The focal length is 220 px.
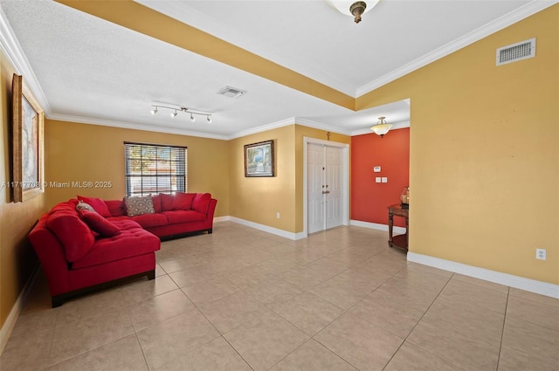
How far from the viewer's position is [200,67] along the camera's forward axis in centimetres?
250

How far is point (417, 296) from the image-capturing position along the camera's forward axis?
7.91ft

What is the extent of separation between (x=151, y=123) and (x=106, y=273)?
3.72 metres

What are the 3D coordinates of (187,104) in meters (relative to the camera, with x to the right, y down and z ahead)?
(-1.60, -1.41, 3.82)

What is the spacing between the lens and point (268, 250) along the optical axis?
3980mm

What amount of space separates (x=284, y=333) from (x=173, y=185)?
505 cm

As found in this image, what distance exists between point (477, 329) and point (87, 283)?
3838 millimetres

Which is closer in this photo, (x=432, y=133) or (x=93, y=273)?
(x=93, y=273)

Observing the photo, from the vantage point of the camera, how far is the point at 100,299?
7.90ft

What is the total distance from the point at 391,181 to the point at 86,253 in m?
5.65

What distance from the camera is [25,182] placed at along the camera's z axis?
94.9 inches

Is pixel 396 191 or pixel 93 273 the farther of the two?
pixel 396 191

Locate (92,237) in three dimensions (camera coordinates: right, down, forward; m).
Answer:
(-2.11, 0.59, 2.48)

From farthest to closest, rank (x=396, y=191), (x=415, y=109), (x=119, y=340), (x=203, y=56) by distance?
(x=396, y=191) > (x=415, y=109) > (x=203, y=56) > (x=119, y=340)

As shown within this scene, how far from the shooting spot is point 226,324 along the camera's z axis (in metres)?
1.98

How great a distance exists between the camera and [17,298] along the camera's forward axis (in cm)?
214

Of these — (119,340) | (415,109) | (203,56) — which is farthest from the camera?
(415,109)

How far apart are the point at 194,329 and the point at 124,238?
1.55 m

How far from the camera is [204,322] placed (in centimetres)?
200

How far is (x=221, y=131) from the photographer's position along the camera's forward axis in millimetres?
6047

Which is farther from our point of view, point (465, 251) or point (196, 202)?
point (196, 202)

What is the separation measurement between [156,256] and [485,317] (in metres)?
4.33

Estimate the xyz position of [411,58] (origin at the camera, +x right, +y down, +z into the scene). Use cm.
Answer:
(187, -180, 312)
